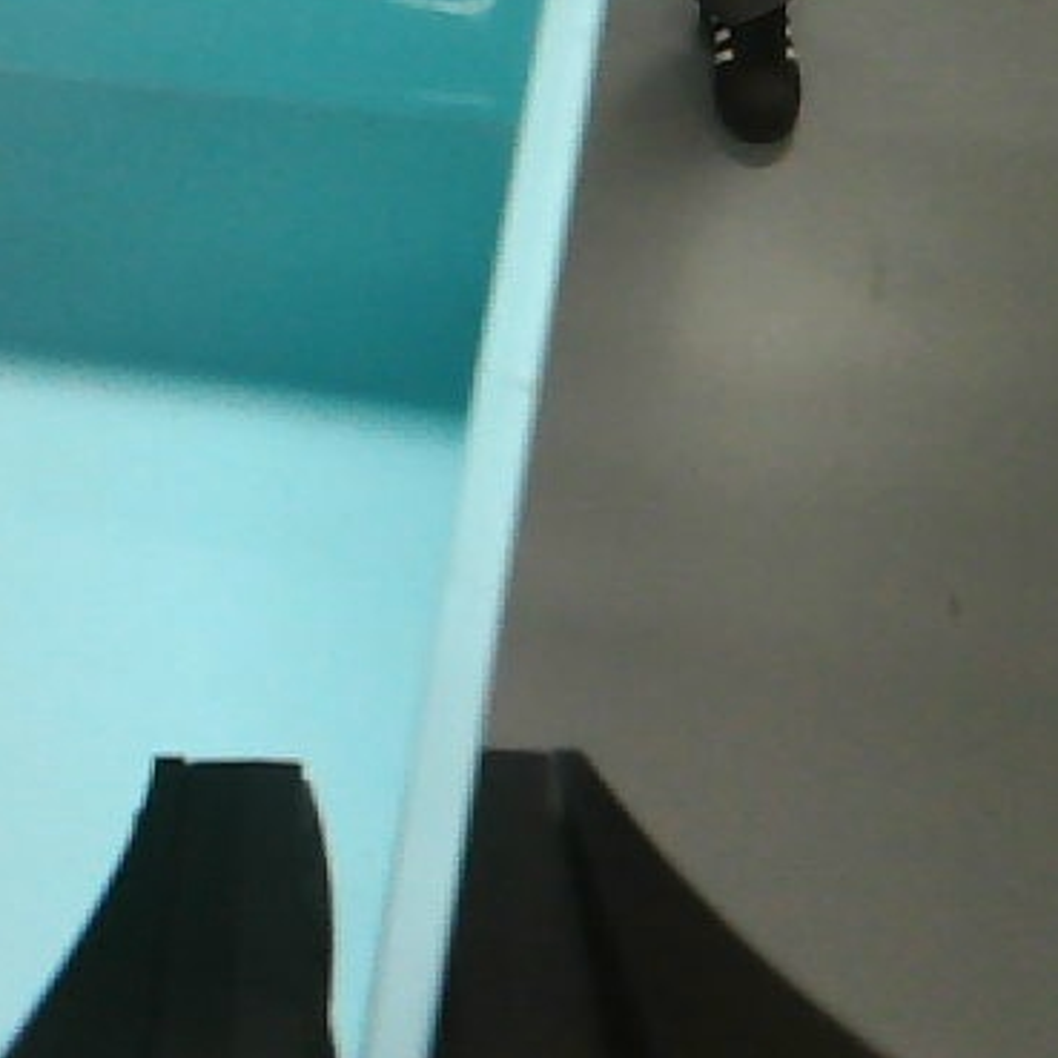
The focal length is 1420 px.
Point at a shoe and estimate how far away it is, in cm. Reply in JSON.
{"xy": [755, 61], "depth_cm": 144.0}
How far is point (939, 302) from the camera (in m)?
1.348
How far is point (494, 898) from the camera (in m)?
0.096
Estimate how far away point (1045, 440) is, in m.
1.216
